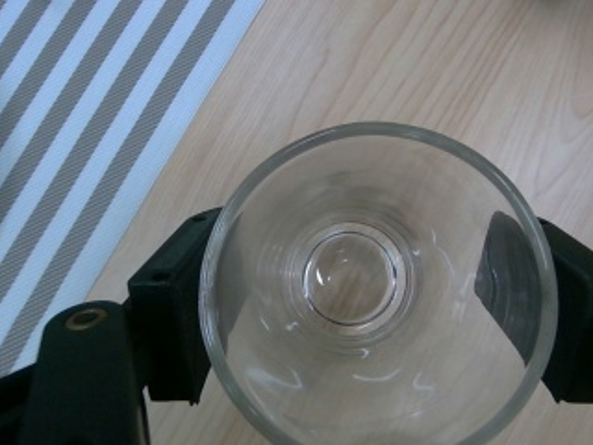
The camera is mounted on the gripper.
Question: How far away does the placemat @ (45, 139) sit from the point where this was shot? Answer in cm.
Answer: about 22.0 cm

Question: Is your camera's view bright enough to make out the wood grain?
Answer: Yes, it's bright enough

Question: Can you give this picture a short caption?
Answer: Gripper holding a glass over wood

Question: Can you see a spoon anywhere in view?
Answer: No, there isn't one

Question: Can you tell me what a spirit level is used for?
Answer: A spirit level shows whether a surface is perfectly horizontal or vertical.

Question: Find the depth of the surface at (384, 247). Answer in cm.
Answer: about 16.5 cm

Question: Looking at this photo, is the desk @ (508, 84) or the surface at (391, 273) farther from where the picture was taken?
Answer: the desk @ (508, 84)

